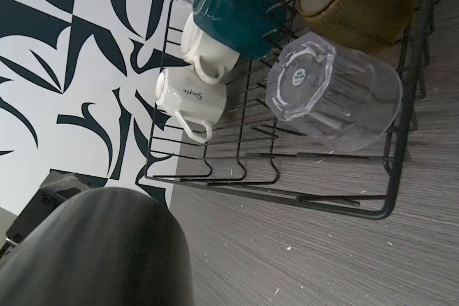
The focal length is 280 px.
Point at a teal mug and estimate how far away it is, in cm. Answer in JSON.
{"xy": [238, 13], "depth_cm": 34.8}
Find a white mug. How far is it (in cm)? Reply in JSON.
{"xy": [191, 99], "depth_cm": 45.8}
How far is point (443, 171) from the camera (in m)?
0.227
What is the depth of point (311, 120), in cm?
22.9
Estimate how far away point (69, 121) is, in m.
0.631
